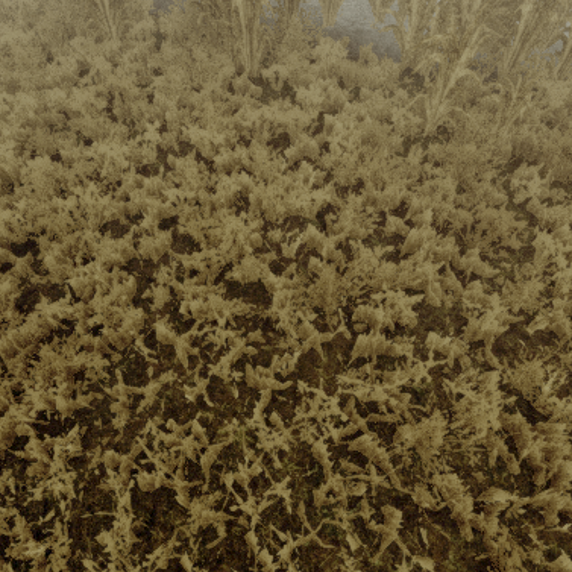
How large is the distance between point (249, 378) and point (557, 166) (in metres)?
4.35

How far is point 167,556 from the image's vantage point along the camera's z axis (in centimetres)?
433

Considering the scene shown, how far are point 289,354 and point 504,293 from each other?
2.23 meters

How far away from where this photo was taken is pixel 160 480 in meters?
4.38

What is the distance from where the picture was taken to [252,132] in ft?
20.7

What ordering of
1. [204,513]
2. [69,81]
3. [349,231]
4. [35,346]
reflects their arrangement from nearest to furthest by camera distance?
[204,513] → [35,346] → [349,231] → [69,81]

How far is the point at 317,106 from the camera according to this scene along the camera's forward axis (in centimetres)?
651

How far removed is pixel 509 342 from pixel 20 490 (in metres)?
4.86

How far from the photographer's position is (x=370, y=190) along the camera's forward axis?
5.75m

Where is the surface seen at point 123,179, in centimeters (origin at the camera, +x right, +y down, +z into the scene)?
(-211, -138, 591)

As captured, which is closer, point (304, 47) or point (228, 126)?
point (228, 126)

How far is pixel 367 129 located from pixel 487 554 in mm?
4364

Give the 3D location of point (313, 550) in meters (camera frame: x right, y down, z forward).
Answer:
(0.17, 2.09, 4.45)

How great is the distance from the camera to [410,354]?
4.77 m

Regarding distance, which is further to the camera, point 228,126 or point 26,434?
point 228,126

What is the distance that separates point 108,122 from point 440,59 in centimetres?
430

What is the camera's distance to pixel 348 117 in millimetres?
6363

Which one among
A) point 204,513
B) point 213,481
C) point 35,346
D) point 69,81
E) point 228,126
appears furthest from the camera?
point 69,81

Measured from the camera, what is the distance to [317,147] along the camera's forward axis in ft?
20.4

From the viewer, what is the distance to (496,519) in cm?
433

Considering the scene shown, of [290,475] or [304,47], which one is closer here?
[290,475]

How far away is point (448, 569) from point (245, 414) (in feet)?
6.36

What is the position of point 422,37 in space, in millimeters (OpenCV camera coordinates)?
(1943, -3604, 6886)
